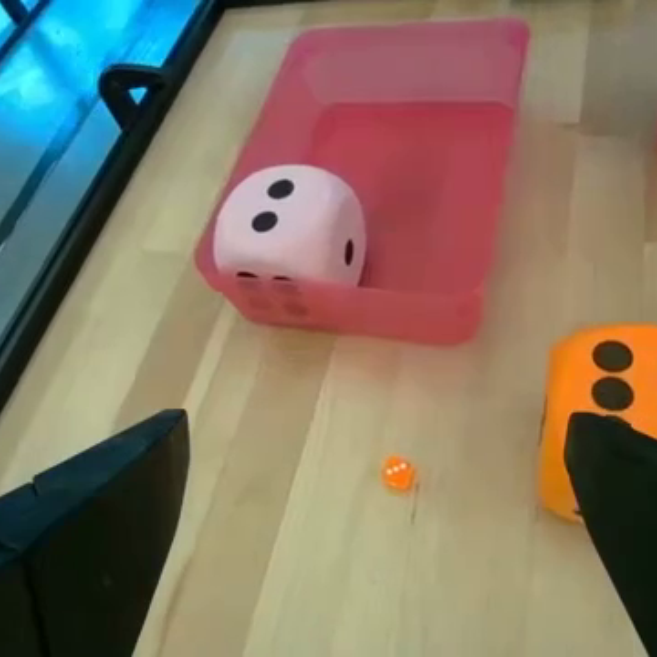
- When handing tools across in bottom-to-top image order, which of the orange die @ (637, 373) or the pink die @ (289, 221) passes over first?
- the orange die
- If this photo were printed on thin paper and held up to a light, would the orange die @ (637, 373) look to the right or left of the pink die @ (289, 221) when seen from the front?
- right
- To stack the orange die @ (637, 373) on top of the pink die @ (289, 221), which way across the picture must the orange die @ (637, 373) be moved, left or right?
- left
